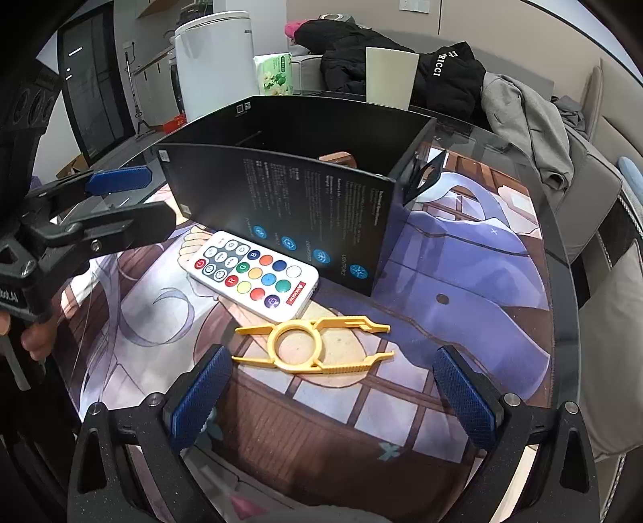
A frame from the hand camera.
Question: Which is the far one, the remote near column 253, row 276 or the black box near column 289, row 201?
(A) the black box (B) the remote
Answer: (B)

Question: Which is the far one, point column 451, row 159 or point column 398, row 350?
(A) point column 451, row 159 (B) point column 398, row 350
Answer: (A)

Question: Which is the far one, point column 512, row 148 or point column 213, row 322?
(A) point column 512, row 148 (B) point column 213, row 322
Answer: (A)

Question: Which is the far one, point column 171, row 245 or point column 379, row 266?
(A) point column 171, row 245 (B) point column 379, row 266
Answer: (A)

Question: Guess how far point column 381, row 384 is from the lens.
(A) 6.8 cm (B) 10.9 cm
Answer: (B)

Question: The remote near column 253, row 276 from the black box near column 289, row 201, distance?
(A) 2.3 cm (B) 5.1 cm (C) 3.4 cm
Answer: (B)

